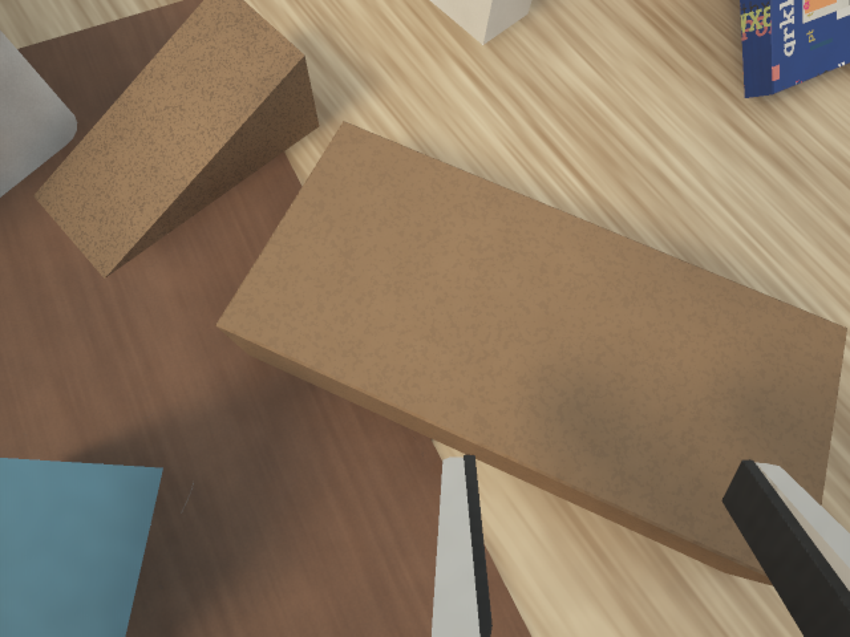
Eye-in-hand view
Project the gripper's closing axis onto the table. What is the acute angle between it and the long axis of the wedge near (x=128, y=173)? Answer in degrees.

46

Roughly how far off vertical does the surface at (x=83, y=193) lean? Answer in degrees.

71

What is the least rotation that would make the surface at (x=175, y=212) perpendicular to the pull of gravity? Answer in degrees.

90

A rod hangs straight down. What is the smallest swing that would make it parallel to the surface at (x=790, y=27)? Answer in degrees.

51

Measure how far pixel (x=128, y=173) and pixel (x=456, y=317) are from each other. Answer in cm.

13.7

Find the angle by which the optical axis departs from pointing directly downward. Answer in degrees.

19

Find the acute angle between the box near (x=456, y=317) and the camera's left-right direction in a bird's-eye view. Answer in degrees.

24

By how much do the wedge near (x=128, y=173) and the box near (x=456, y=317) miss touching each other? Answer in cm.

2.9

